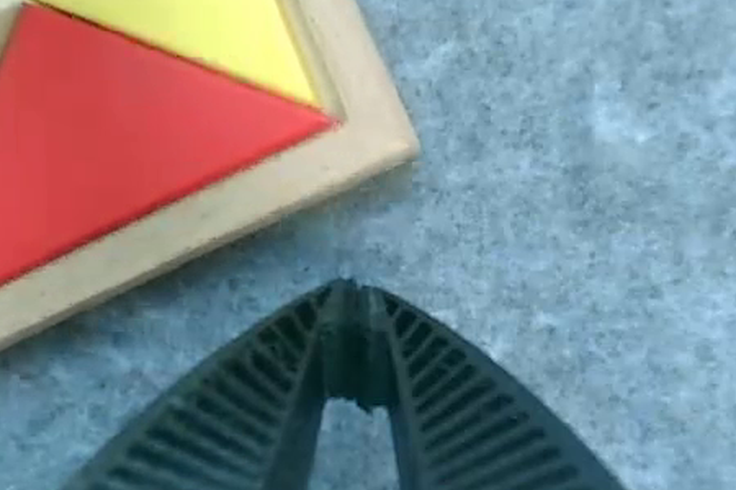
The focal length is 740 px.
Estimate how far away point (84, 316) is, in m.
0.146
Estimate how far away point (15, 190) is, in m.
0.141
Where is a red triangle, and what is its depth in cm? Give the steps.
Location: (100, 128)
Edges: (18, 22), (117, 226)
Span in pixels = sqrt((117 - 18)**2 + (226 - 22)**2) = 227 px
True span ~ 4.6 cm
Distance = focal length * true span / span in pixels = 740 * 4.6 / 227 = 15.0 cm
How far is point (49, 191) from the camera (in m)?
0.139
